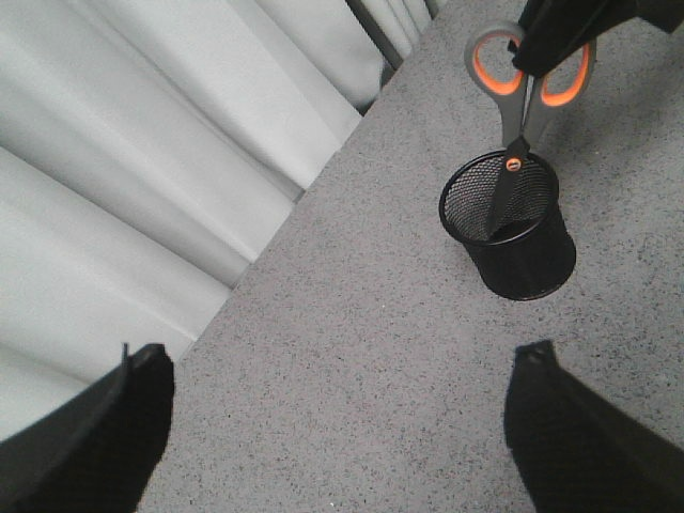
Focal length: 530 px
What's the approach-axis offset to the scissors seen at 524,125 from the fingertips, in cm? About 28.0 centimetres.
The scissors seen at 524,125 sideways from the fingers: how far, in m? I'd say 0.133 metres right.
